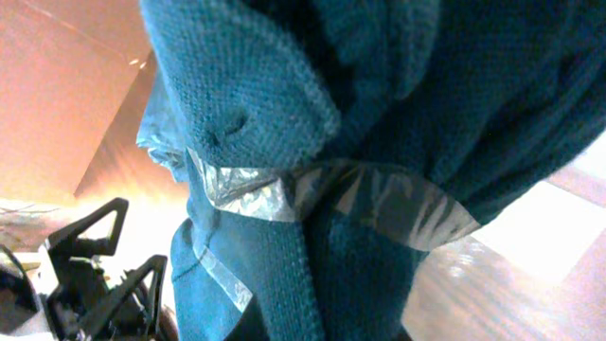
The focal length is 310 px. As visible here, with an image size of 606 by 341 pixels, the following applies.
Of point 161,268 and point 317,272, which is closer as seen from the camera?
point 317,272

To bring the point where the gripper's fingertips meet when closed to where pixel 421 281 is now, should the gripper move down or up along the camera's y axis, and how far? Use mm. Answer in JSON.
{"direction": "down", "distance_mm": 79}

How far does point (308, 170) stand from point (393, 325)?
4.2 centimetres

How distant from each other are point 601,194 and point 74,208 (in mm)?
950

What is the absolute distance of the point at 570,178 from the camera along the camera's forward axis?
26.6cm

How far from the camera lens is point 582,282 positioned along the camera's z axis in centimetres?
24.8

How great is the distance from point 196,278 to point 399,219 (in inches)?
3.58

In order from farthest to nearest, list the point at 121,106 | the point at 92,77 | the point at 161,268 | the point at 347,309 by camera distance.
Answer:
the point at 121,106 → the point at 92,77 → the point at 161,268 → the point at 347,309

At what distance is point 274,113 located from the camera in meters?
0.070

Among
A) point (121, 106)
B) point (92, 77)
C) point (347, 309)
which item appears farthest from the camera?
point (121, 106)

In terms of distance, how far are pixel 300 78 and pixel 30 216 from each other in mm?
941

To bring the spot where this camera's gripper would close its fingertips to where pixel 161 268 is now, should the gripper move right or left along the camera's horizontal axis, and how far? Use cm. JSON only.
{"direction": "left", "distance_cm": 12.7}

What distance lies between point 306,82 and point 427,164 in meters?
0.037

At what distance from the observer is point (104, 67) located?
0.689 meters

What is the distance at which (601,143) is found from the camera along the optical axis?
258 mm

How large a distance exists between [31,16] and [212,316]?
0.741 meters

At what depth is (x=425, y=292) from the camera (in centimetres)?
30.6

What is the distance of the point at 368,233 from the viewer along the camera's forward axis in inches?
2.99

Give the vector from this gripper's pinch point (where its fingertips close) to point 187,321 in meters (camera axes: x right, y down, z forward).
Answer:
(-0.049, 0.031, 0.037)

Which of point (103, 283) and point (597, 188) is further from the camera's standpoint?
point (103, 283)

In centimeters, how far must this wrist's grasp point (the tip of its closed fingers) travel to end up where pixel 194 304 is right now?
6.0

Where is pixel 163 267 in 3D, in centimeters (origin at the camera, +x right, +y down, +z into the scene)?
(-12.5, 9.0, 28.0)

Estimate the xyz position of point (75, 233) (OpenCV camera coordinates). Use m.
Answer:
(-0.234, 0.067, 0.317)

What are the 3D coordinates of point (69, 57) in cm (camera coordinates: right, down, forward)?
(-48.4, -23.5, 63.8)

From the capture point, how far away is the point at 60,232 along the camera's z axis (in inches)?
12.33

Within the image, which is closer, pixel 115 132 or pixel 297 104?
pixel 297 104

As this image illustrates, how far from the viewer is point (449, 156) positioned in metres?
0.077
